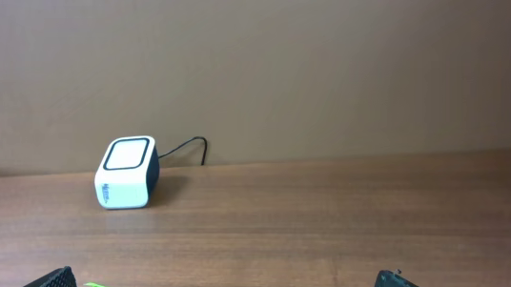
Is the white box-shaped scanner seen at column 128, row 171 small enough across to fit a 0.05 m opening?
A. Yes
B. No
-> B
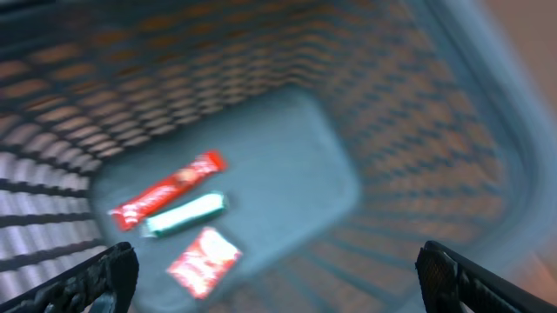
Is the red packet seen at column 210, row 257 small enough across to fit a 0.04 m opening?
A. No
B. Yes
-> A
